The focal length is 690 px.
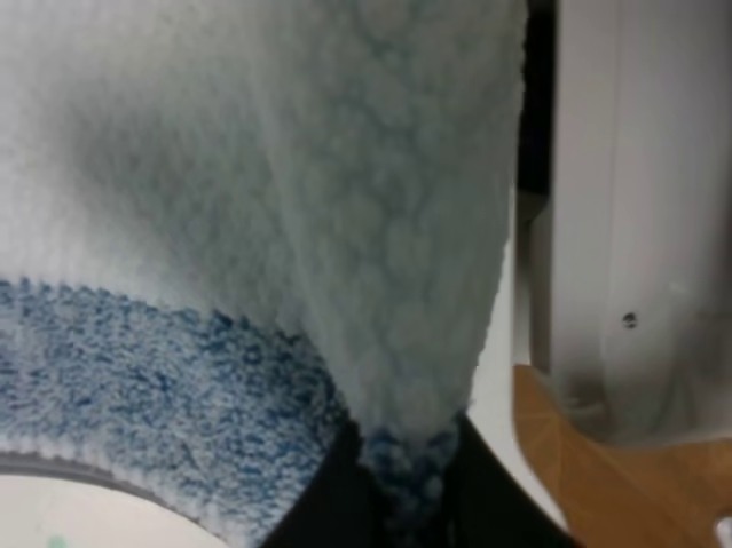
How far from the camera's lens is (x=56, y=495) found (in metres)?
0.234

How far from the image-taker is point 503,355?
249mm

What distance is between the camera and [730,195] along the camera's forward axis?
38.1 cm

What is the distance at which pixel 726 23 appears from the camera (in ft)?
1.161

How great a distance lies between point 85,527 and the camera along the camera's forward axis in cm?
23.8
